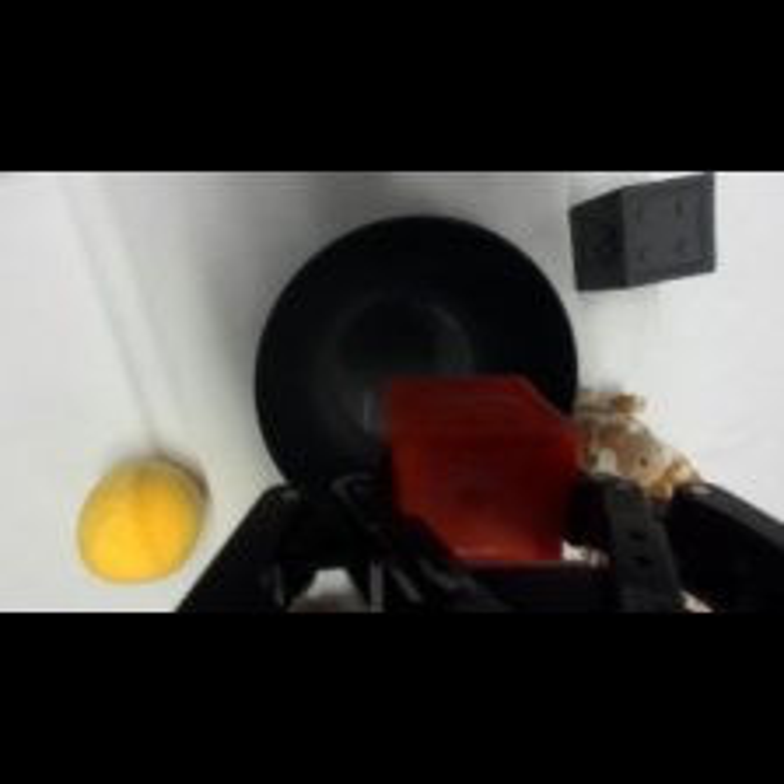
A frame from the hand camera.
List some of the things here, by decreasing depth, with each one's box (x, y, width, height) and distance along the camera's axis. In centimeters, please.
- black bowl: [256, 217, 322, 273]; 27.7 cm
- brown and white toy: [574, 392, 130, 108]; 25.7 cm
- black block: [570, 175, 148, 115]; 23.7 cm
- yellow ball: [77, 462, 126, 122]; 23.2 cm

